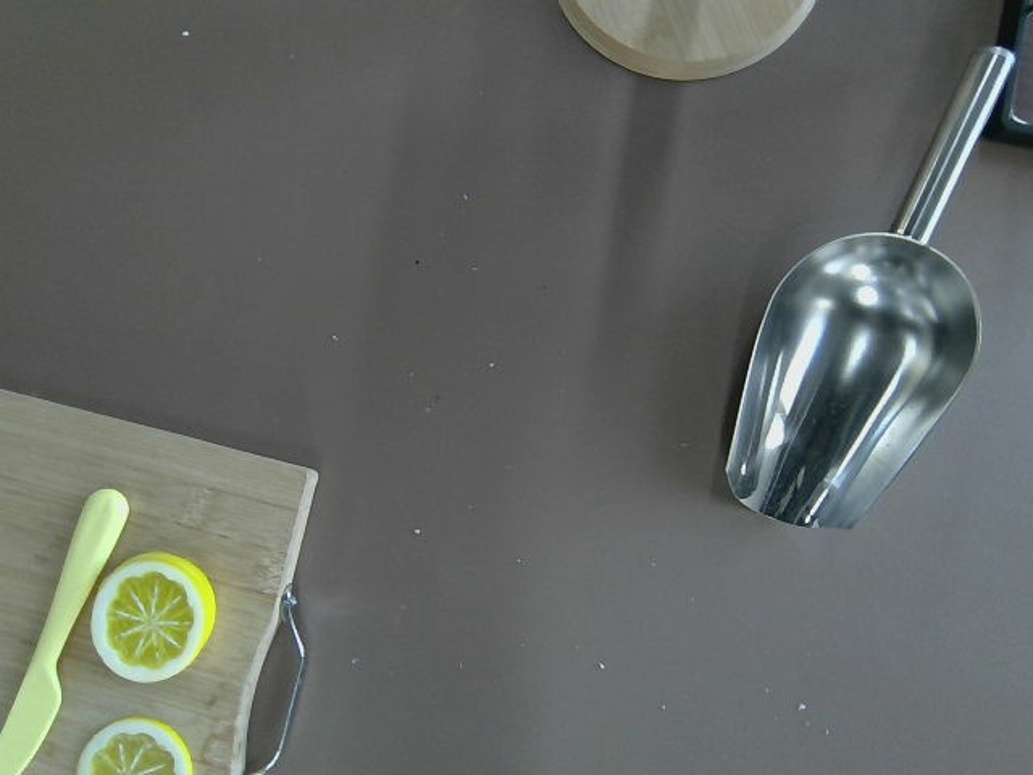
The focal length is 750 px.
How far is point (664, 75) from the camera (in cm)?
39.8
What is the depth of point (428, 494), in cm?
39.5
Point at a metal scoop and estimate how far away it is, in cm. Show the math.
Location: (865, 346)
Edges: (829, 243), (975, 350)
Apparent size = sqrt((975 - 829)^2 + (350 - 243)^2) = 181 px
Actual size ≈ 8.3 cm
Distance = focal length * actual size / apparent size = 750 * 8.3 / 181 = 34.4 cm
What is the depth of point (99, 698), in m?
0.378
